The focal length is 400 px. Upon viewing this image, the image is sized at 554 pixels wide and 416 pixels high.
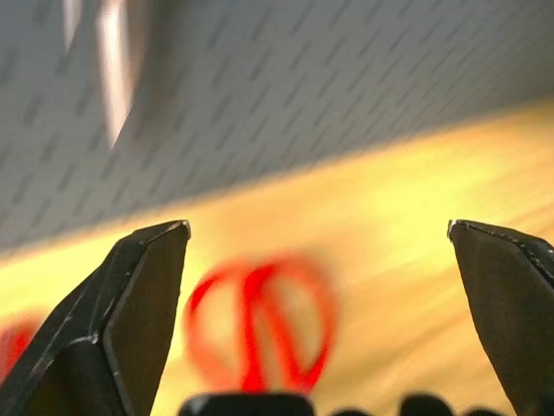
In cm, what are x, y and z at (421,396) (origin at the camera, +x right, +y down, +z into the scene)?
(2.2, 2.9, 6.0)

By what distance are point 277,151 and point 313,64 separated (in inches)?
2.94

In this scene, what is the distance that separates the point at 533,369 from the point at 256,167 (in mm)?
246

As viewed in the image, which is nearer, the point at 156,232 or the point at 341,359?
the point at 156,232

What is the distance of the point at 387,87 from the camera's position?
0.952 ft

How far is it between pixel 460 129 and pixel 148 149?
28.7 cm

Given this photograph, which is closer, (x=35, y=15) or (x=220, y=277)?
(x=35, y=15)

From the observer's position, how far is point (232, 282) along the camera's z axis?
0.890ft

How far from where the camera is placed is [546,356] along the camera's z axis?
0.229 feet

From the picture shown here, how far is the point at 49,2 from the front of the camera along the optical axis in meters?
0.157

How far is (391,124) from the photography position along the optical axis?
327 millimetres

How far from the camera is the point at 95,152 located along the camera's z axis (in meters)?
0.237

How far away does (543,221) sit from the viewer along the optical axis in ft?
1.047

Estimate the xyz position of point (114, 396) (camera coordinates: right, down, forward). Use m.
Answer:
(-0.027, 0.031, 0.067)

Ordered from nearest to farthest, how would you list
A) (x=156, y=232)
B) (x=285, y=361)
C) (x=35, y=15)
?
(x=156, y=232) → (x=35, y=15) → (x=285, y=361)

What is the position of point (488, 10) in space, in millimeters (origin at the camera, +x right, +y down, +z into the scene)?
(149, -140, 268)

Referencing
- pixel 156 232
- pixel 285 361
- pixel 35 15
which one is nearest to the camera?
pixel 156 232

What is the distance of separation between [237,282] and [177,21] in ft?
0.540

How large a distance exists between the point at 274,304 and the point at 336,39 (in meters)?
0.173

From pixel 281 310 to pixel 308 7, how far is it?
0.185m

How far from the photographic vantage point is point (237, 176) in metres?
0.301

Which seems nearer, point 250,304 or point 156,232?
point 156,232

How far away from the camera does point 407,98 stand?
31.0cm
